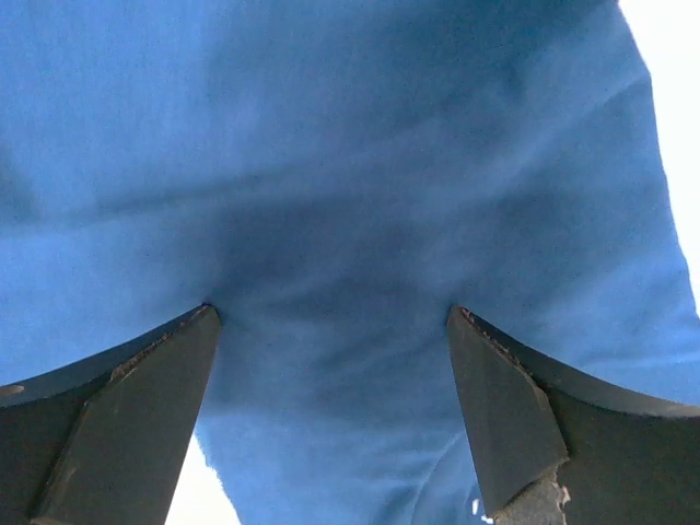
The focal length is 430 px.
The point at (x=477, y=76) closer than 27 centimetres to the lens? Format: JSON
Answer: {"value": true}
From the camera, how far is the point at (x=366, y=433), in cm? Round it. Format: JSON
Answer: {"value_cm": 17}
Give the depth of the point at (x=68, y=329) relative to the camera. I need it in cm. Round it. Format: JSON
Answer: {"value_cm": 15}
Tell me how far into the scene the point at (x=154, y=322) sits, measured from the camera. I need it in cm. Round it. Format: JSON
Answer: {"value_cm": 15}
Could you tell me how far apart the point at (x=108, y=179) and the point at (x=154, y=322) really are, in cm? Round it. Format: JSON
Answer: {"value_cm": 5}
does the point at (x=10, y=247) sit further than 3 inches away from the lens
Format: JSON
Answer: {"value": true}
